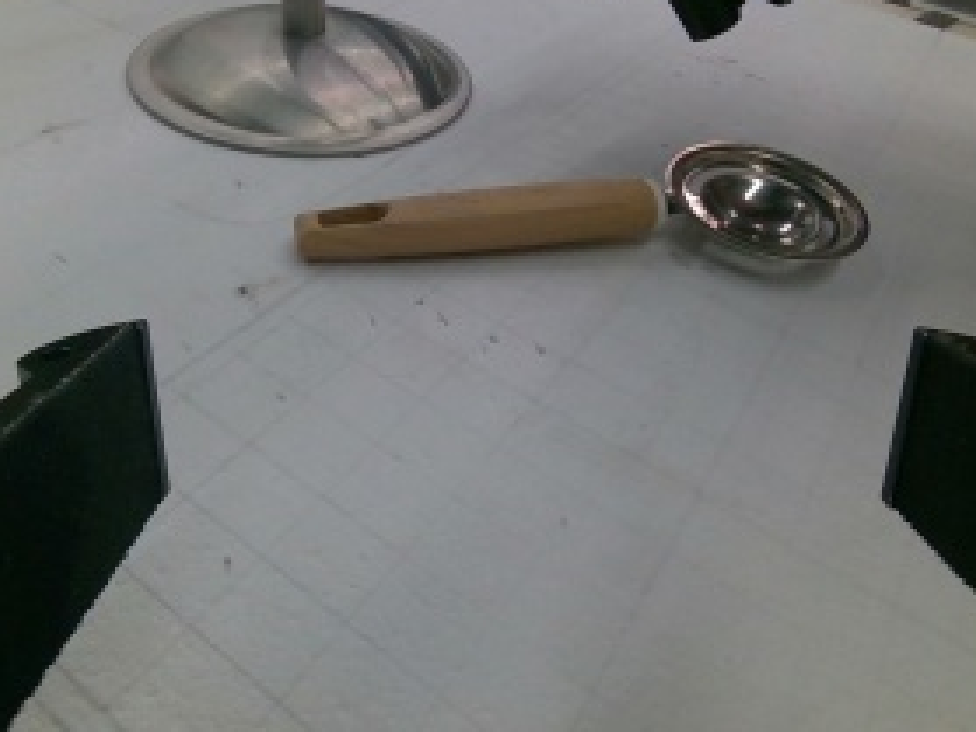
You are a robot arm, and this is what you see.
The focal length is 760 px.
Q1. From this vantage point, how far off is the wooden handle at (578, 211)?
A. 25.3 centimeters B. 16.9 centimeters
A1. A.

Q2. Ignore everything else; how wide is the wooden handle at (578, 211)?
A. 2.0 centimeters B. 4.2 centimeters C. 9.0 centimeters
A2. A.

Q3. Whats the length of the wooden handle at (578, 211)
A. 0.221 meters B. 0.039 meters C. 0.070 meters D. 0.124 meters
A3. D.

